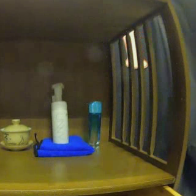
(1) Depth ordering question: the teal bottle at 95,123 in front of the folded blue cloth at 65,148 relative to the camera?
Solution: No
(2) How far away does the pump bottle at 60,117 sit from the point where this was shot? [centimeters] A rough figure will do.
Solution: Approx. 52 cm
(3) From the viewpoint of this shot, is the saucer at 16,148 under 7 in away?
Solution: No
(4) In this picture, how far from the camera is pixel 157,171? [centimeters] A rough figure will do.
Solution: Approx. 36 cm
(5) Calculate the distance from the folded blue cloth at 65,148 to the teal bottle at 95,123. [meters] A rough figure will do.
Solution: Approx. 0.13 m
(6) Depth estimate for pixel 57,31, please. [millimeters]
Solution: Approx. 531 mm
